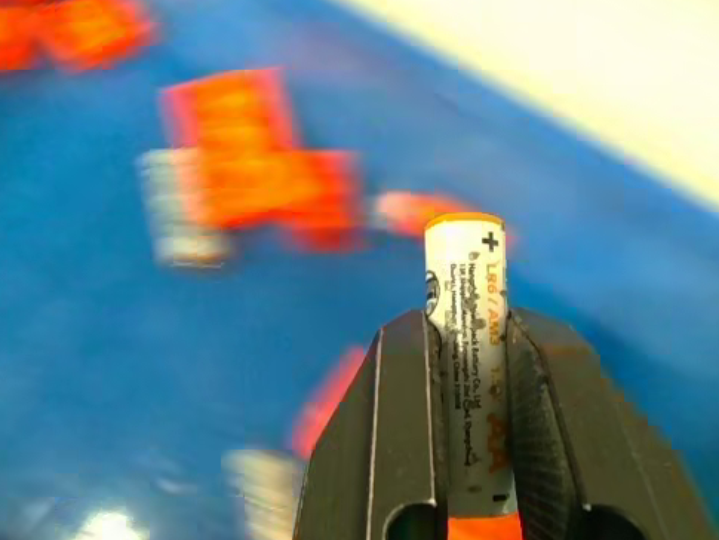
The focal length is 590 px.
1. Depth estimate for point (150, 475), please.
17.0 cm
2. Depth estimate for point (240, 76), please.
22.6 cm
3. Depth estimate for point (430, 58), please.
23.1 cm
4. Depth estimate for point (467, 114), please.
21.9 cm
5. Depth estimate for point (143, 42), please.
23.7 cm
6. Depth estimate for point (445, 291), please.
9.2 cm
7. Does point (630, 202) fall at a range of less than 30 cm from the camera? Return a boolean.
True
